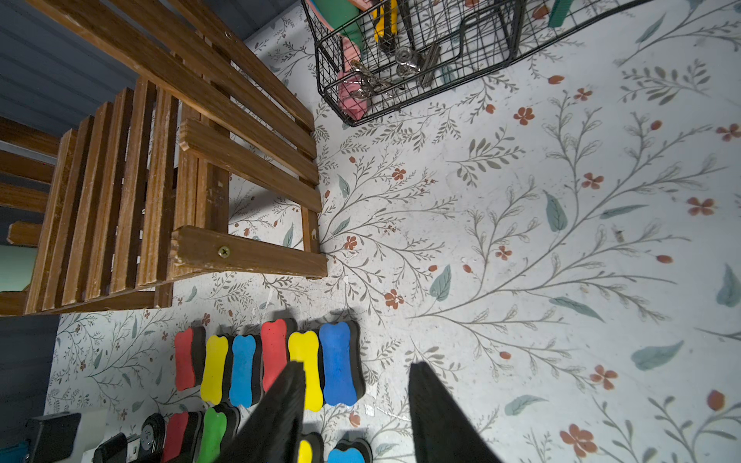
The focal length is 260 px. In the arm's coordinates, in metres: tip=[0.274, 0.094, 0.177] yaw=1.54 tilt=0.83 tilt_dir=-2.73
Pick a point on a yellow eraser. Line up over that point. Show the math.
Yellow eraser: pixel (302, 341)
Going straight down, the gripper lands at: (437, 332)
Offset right in the picture ≈ -0.139 m
Offset up in the picture ≈ -0.013 m
Picture right, in the arm's axes = (cos(yaw), sin(yaw)) = (cos(1.54), sin(1.54)) = (0.031, 1.000)
Picture up, in the arm's axes = (-sin(yaw), cos(yaw)) = (-1.000, 0.031)
Move = offset right × picture right + offset up × picture up = -0.139 × (0.031, 1.000) + (-0.013) × (-1.000, 0.031) = (0.009, -0.139) m
Goal = tip + move = (0.274, 0.094) + (0.009, -0.139) = (0.283, -0.045) m
Length of the move = √(0.009² + (-0.139)²) = 0.139 m
Lined up to begin with (within 0.02 m)? 0.139 ≥ 0.02, so no
